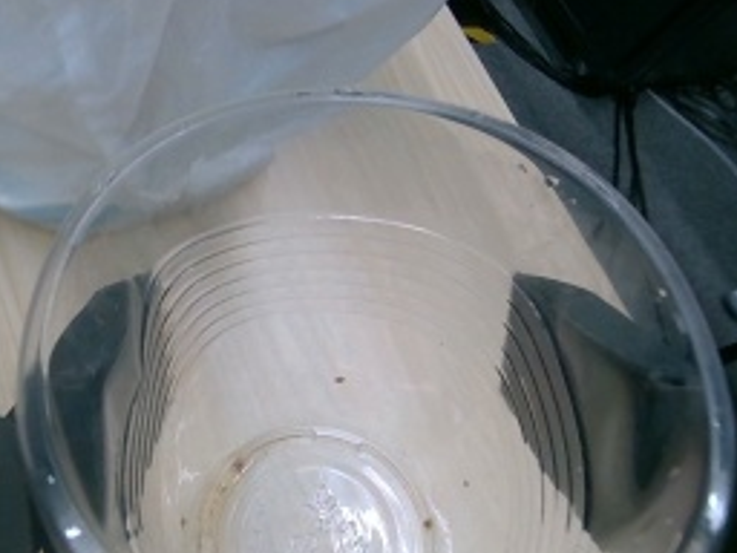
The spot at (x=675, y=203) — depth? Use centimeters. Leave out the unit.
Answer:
170
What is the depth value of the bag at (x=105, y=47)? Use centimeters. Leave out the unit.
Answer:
17
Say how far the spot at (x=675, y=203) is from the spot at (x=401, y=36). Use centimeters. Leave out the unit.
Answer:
165
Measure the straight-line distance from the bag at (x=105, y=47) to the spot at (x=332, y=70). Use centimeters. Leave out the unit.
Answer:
9
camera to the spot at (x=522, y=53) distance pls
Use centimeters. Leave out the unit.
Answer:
170
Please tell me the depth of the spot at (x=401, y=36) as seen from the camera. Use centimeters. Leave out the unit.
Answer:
23
